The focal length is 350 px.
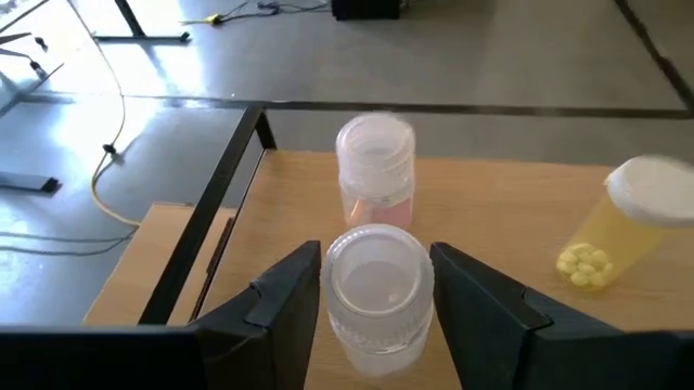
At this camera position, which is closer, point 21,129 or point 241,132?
point 241,132

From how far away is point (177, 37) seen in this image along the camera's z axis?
245.4cm

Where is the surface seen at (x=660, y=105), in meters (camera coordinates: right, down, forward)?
(1.488, -0.441, 1.658)

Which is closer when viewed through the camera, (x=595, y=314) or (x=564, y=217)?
(x=595, y=314)

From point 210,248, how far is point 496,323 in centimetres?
31.2

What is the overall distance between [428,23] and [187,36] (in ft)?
5.561

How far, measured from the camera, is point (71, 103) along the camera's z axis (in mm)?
2138

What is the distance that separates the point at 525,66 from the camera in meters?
1.947

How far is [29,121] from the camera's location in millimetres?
2058

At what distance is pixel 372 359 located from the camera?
11.2 cm

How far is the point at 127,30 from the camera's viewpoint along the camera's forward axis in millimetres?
2547

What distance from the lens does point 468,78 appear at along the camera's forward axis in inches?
75.66

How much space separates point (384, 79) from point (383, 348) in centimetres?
202.1

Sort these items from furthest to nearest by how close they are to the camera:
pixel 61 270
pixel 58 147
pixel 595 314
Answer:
pixel 58 147 → pixel 61 270 → pixel 595 314

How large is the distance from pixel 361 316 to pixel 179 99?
2.274 meters

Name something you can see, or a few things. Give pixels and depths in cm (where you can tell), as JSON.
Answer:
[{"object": "pink bottle", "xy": [375, 168], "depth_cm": 13.6}, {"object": "clear white-capped bottle", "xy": [375, 287]}, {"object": "cap", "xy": [338, 314], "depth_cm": 9.8}]

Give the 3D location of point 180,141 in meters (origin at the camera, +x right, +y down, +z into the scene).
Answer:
(-0.876, -0.294, 1.816)

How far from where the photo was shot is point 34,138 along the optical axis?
1.950 m
